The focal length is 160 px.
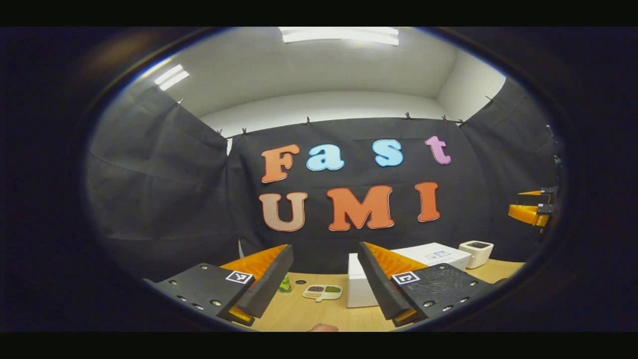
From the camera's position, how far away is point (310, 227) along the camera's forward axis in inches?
37.93

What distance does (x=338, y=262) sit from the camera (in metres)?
0.905

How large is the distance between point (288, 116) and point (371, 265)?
199.0cm

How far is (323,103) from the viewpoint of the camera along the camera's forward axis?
181.3 cm

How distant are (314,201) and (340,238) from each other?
1.028 ft

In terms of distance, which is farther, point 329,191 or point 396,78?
point 396,78

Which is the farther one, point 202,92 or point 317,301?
point 202,92

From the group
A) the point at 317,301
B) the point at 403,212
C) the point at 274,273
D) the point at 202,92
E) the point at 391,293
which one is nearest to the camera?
the point at 391,293

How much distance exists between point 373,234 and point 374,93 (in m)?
2.065

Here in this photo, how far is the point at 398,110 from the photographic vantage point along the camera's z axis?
5.639 feet

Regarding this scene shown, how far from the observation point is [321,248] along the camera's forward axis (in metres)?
0.928

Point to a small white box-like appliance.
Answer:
(476, 252)

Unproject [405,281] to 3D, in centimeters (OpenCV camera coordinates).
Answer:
(5.3, 6.9, 6.8)

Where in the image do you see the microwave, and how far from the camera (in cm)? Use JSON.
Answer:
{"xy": [360, 289], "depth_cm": 40.4}

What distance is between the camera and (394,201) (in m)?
0.932

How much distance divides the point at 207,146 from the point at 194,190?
46.1 cm

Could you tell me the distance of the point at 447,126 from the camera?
103.9cm

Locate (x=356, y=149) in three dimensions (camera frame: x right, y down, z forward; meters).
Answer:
(0.261, -0.263, 1.078)

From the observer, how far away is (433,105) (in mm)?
1705
